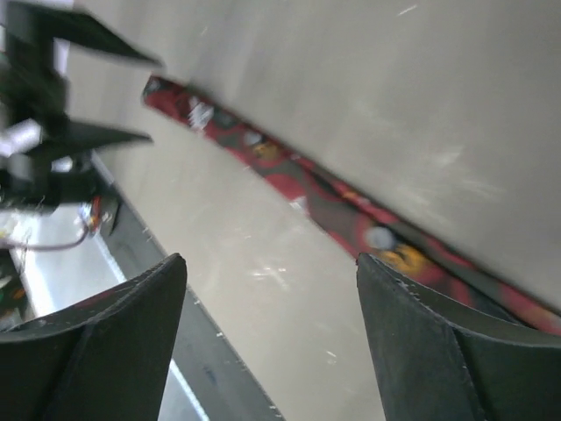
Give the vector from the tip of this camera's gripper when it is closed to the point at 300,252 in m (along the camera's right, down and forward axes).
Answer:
(0.022, 0.016, 0.173)

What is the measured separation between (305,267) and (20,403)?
272 mm

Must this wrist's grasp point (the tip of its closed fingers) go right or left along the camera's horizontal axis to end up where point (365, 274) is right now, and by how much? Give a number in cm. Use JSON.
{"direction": "right", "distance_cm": 3.7}

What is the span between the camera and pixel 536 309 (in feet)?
0.66

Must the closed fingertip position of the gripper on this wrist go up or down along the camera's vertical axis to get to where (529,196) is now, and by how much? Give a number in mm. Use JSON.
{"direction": "up", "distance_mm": 30}

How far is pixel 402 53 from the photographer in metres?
0.24

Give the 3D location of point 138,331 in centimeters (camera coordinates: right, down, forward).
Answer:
(-4.0, 3.3, 9.5)

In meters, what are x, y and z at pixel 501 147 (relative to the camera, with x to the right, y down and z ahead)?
(0.137, -0.041, 0.210)

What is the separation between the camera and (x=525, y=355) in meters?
0.05

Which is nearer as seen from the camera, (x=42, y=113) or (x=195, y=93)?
(x=42, y=113)

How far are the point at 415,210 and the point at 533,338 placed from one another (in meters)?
0.19

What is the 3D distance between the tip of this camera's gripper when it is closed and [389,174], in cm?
14.9

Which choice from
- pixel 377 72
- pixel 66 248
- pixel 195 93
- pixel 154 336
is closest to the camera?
pixel 154 336

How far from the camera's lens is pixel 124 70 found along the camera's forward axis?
517 mm

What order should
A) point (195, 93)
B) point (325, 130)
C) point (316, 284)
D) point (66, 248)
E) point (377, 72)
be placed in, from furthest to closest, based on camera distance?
point (66, 248) > point (195, 93) > point (316, 284) > point (325, 130) > point (377, 72)

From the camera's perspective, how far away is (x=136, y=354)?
0.09 metres

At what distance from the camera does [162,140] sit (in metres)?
0.46

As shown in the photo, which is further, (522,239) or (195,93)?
(195,93)

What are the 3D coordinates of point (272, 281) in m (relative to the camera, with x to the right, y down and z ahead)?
(-0.008, 0.070, 0.350)

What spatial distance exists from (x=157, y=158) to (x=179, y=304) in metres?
0.38

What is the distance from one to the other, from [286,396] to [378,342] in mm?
275

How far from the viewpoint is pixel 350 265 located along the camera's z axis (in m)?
0.29

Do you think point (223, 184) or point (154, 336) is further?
point (223, 184)

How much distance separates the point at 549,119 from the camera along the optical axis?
0.637 ft

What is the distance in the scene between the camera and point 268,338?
360mm

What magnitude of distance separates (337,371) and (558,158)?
0.760 ft

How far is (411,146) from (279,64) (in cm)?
15.1
